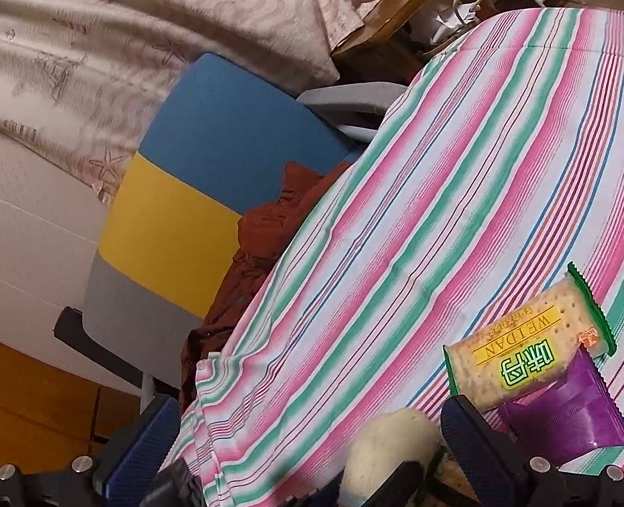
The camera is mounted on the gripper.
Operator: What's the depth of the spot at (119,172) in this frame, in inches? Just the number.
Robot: 38.1
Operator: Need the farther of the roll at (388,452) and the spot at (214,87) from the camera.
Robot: spot at (214,87)
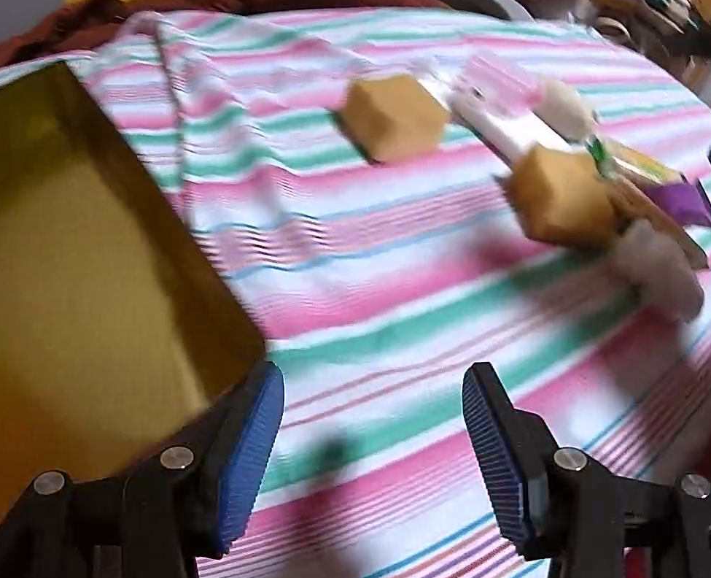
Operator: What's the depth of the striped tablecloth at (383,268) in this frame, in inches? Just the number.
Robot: 9.2
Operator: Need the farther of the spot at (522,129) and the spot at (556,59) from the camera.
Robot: spot at (556,59)
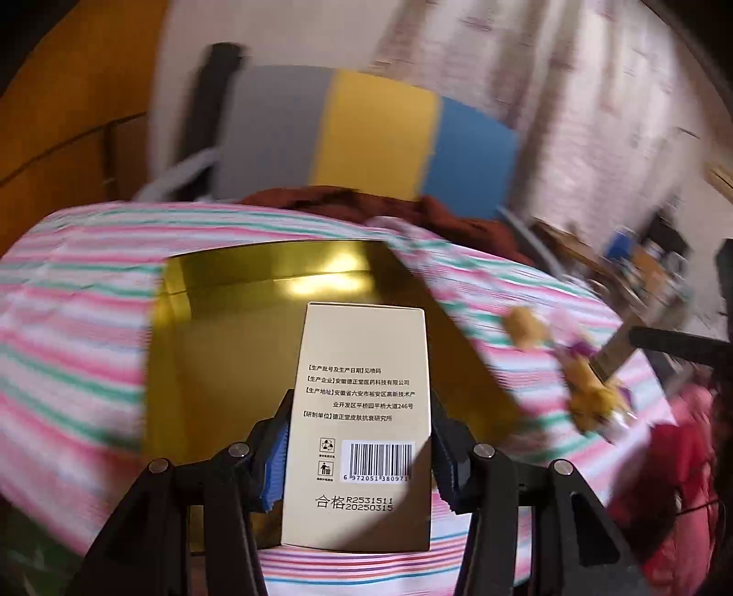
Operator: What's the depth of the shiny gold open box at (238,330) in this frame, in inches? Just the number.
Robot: 10.4
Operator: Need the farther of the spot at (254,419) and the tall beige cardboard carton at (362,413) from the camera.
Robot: spot at (254,419)
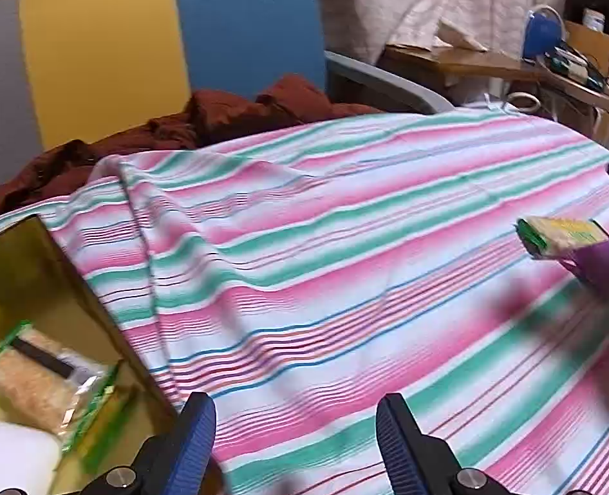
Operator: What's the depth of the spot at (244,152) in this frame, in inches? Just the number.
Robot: 17.8
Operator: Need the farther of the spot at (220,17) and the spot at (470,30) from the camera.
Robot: spot at (470,30)
